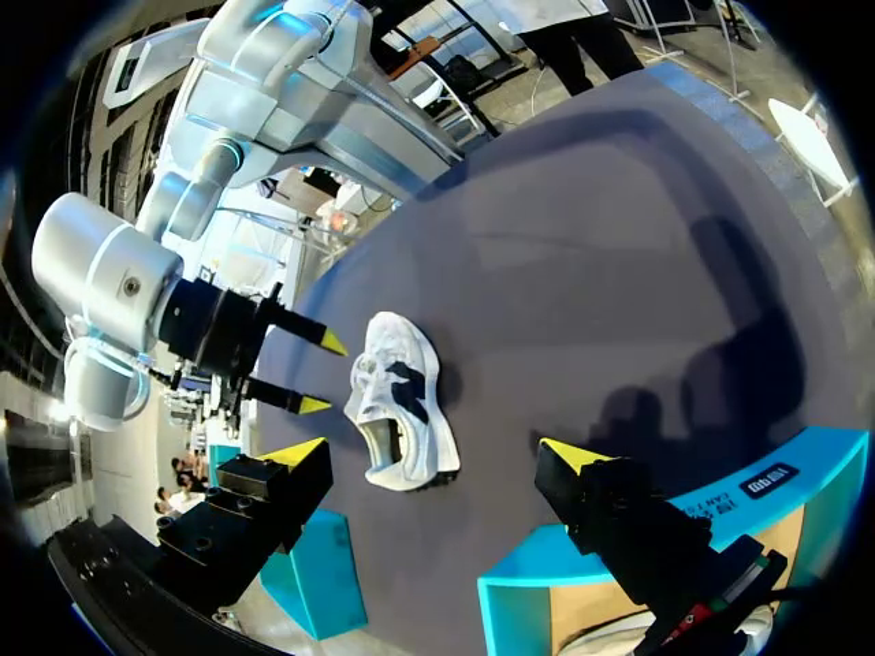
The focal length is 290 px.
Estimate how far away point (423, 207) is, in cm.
56.1
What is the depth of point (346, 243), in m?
2.425
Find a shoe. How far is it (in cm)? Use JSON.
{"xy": [393, 409], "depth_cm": 35.5}
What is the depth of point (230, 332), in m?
0.190
